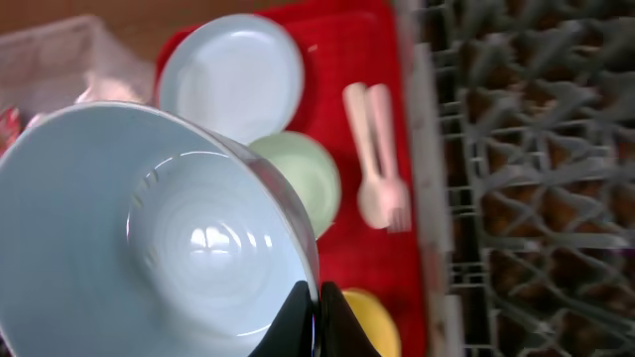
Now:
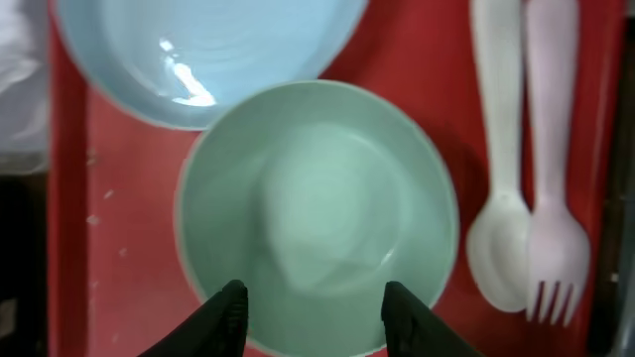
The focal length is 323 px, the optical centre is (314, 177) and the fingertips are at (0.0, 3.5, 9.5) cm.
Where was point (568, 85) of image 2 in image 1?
[389, 124]
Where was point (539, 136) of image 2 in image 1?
[382, 146]
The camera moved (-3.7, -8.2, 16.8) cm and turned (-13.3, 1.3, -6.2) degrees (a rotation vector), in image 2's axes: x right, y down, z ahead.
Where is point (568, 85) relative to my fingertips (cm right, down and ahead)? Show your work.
In image 1: (389, 124)
Lens distortion: small
With the camera's turn undone = (389, 124) rotated by (13.3, -1.3, 6.2) degrees = (396, 52)
Parallax in x = 396 − 568 = -172 px
Pixels from centre = 396 − 314 = 82 px
Depth = (focal length × move right − pixels from centre × move ahead) ÷ parallax = (323 × (-3.7) − 82 × 16.8) ÷ (-172) = (-1195.1 − 1377.6) ÷ (-172) = -2572.7 ÷ (-172) = 15.0 cm
Right of the camera ≈ 12.0 cm
Down from the camera ≈ -4.3 cm
Offset = (right, down, depth) − fingertips = (12.0, -4.3, 15.0) − (0.0, 3.5, 9.5) = (12.0, -7.8, 5.5) cm
Between the fingers? no
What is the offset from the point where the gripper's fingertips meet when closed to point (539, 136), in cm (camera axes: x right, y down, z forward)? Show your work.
In image 1: (382, 146)
Lens distortion: small
With the camera's turn undone = (382, 146) rotated by (13.3, -1.3, 6.2) degrees = (385, 75)
Parallax in x = 385 − 539 = -154 px
Pixels from centre = 385 − 314 = 71 px
Depth = (focal length × move right − pixels from centre × move ahead) ÷ parallax = (323 × (-3.7) − 71 × 16.8) ÷ (-154) = (-1195.1 − 1192.8) ÷ (-154) = -2387.9 ÷ (-154) = 15.5 cm
Right of the camera = (x − centre x) × depth ÷ focal length = (539 − 314) × 15.5 ÷ 323 = 10.8 cm
Down from the camera = (y − centre y) × depth ÷ focal length = (136 − 177) × 15.5 ÷ 323 = -2.0 cm
Offset = (right, down, depth) − fingertips = (10.8, -2.0, 15.5) − (0.0, 3.5, 9.5) = (10.8, -5.5, 6.0) cm
Between the fingers? no
